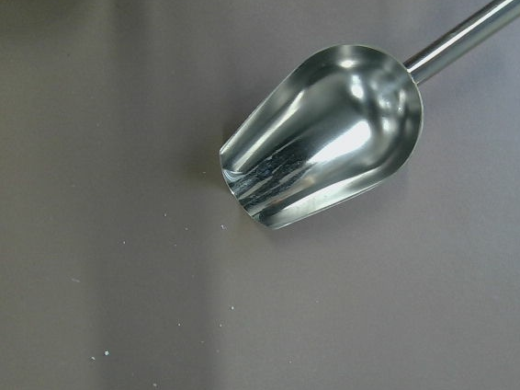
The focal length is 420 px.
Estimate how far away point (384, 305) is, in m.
0.329
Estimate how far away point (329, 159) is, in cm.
29.5
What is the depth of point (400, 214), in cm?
32.5
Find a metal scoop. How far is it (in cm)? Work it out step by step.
Position in the image: (337, 128)
Edge pixels: (339, 46), (421, 129)
Size in the image = sqrt((421 - 339)^2 + (129 - 46)^2) = 117 px
Real size ≈ 7.7 cm
Distance from the camera = focal length * real size / size in the image = 420 * 7.7 / 117 = 27.6 cm
